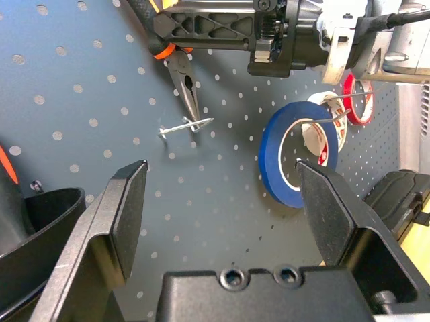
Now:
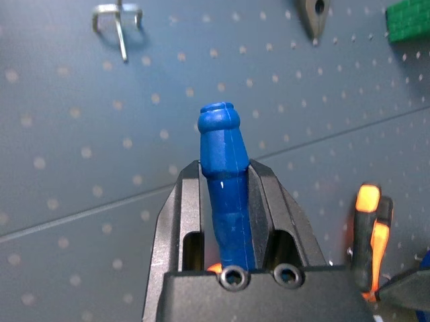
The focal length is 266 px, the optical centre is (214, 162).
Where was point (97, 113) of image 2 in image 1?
out of view
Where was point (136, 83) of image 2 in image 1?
out of view
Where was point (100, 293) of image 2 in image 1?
out of view
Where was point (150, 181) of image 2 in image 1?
out of view
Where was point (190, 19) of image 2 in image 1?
out of view
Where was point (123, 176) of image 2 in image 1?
out of view
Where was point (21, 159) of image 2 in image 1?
out of view
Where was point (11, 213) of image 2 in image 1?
out of view
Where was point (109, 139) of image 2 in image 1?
out of view
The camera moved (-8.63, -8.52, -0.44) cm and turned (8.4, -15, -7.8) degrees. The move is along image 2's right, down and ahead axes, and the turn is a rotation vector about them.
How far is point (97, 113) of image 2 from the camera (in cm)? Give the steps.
Match in image 1: out of view, so can't triangulate
Depth ≈ 14.7 cm
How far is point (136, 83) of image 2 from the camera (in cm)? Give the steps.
Match in image 1: out of view, so can't triangulate
Depth ≈ 15.5 cm
